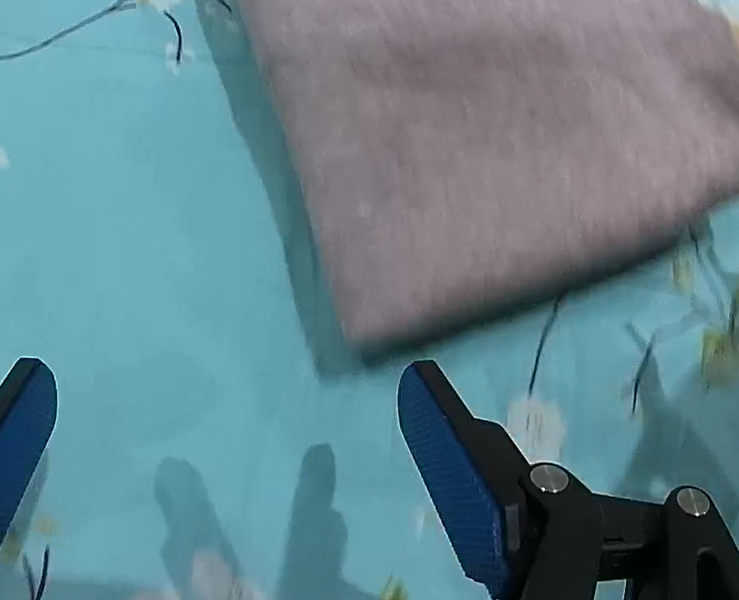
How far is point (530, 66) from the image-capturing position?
0.609 feet

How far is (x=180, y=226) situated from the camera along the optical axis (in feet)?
0.567

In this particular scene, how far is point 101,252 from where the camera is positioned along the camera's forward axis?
0.534 feet

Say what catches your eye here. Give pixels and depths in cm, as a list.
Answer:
- mauve knit garment (451, 23): 17.3 cm
- turquoise floral bedsheet (59, 192): 16.4 cm

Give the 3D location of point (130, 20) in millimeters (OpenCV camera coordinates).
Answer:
(-95, -116, 189)

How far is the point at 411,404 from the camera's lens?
114 millimetres

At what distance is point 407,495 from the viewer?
0.166m

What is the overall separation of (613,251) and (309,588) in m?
0.151

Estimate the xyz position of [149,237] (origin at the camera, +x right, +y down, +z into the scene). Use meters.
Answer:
(-0.072, -0.020, 0.169)

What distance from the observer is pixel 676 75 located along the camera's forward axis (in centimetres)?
21.1

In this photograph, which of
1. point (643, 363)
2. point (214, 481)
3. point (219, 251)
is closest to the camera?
point (214, 481)

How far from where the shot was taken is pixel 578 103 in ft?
0.633

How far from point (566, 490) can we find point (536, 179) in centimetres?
12.4

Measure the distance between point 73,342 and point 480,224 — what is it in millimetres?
132

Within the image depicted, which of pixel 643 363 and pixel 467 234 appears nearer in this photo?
pixel 467 234

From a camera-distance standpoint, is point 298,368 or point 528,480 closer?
point 528,480

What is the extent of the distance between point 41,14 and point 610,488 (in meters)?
0.301

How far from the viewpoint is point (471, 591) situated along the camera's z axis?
16.1cm
